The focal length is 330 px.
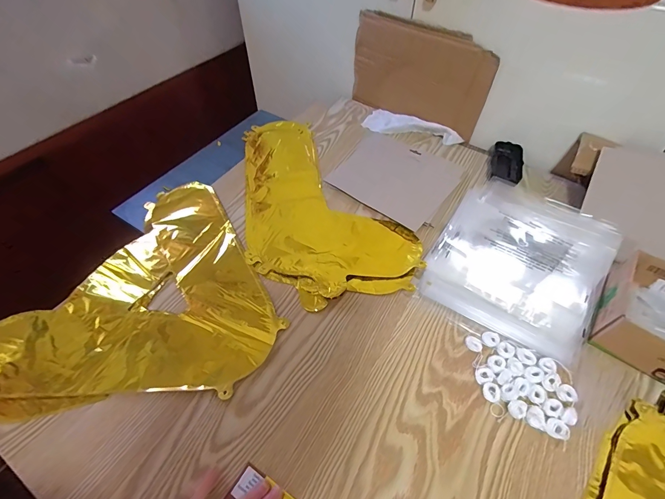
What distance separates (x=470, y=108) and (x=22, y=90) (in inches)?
34.52

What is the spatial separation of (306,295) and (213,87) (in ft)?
2.685

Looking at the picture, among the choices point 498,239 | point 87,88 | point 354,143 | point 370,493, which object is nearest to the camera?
point 370,493

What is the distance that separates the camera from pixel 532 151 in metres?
0.682

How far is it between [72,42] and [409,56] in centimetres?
71.5

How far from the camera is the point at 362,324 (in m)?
0.445

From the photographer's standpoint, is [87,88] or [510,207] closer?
[510,207]

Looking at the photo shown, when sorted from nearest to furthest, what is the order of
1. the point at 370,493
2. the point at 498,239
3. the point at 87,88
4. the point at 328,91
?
the point at 370,493 < the point at 498,239 < the point at 87,88 < the point at 328,91

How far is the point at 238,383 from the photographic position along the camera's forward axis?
0.394 metres

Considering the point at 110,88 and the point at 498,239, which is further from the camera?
the point at 110,88

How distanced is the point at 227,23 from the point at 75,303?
1044mm

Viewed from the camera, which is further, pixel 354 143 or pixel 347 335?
pixel 354 143

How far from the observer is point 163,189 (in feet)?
2.080

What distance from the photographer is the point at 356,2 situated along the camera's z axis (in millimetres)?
1170

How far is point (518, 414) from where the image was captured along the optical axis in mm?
375

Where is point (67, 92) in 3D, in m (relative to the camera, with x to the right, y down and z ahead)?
(-0.614, -0.364, 0.772)

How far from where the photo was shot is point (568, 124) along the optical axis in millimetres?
636

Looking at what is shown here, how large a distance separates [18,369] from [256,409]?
11.65 inches

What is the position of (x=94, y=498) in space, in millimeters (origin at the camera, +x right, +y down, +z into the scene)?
(-235, 245, 328)

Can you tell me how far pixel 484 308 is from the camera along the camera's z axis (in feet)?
1.491

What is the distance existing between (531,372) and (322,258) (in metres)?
0.308

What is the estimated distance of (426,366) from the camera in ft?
1.353

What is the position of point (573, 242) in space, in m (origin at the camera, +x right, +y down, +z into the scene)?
(0.373, -0.011, 0.513)
